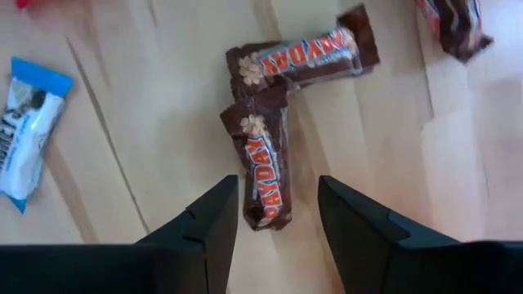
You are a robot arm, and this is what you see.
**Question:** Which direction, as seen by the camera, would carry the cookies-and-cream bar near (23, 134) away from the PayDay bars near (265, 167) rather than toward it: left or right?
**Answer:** Left

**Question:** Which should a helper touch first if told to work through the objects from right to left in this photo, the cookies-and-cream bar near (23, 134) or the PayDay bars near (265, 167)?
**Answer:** The PayDay bars

